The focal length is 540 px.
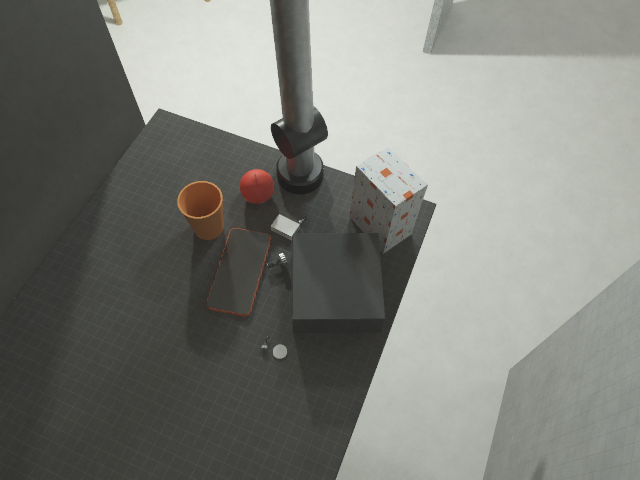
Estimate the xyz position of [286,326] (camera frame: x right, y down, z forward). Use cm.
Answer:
(-5.5, 14.2, 88.1)

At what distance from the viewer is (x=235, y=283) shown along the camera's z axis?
2.978 feet

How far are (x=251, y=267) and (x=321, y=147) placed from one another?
3.480 feet

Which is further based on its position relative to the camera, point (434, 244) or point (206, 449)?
point (434, 244)

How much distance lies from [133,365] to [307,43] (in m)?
0.555

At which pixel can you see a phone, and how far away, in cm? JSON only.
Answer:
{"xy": [239, 272], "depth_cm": 91.8}

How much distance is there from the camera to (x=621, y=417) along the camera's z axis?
787 mm

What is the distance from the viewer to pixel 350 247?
88.5 centimetres

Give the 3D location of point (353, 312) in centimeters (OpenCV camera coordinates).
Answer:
(5.2, 11.2, 82.9)

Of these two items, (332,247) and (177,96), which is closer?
(332,247)

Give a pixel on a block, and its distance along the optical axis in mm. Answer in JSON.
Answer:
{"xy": [285, 227], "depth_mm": 956}

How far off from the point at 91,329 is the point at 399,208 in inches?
21.00

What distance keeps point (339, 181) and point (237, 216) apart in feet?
0.673

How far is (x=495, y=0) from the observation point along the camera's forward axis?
2.319 m

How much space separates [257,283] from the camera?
0.909 m

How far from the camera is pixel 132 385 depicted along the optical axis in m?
0.829

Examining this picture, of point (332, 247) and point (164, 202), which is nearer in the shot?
point (332, 247)

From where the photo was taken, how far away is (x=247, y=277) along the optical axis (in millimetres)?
914

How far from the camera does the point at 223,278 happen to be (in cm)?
91.2
